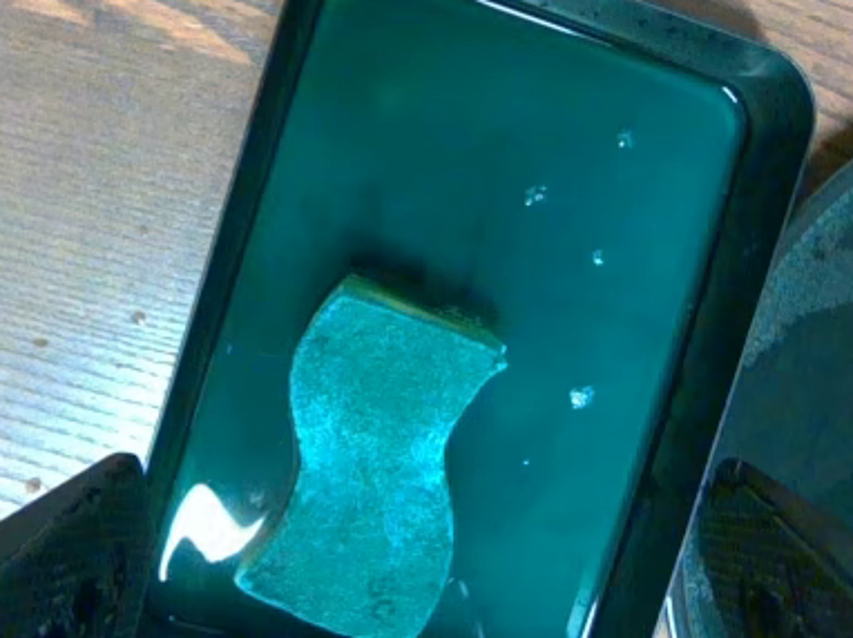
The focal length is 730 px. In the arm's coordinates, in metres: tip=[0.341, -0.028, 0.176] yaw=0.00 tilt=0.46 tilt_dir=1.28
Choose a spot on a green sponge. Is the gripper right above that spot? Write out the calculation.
Green sponge: pixel (394, 362)
Going straight down, the gripper lands at: (358, 328)
Offset right in the image ~ 0.013 m
Offset up in the image ~ -0.012 m
Image right, in the arm's axes = (cos(yaw), sin(yaw)) = (cos(0.00), sin(0.00)) = (1.000, 0.000)
Image up, in the arm's axes = (-sin(yaw), cos(yaw)) = (0.000, 1.000)
Move = offset right * image right + offset up * image up = 0.013 * (1.000, 0.000) + (-0.012) * (0.000, 1.000) = (0.013, -0.012) m
Target = tip + move = (0.341, -0.028) + (0.013, -0.012) = (0.354, -0.040) m
Length of the move = sqrt(0.013**2 + (-0.012)**2) = 0.018 m
Lined up (within 0.02 m)? 0.018 < 0.02, so yes
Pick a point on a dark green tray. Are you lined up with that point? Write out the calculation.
Dark green tray: pixel (523, 146)
Going straight down, the gripper lands at: (358, 328)
Offset right in the image ~ 0.065 m
Offset up in the image ~ 0.067 m
Image right, in the arm's axes = (cos(yaw), sin(yaw)) = (cos(0.00), sin(0.00)) = (1.000, 0.000)
Image up, in the arm's axes = (-sin(yaw), cos(yaw)) = (0.000, 1.000)
Move = offset right * image right + offset up * image up = 0.065 * (1.000, 0.000) + 0.067 * (0.000, 1.000) = (0.065, 0.067) m
Target = tip + move = (0.341, -0.028) + (0.065, 0.067) = (0.406, 0.039) m
Length of the move = sqrt(0.065**2 + 0.067**2) = 0.093 m
Lined up (within 0.02 m)? 0.093 >= 0.02, so no
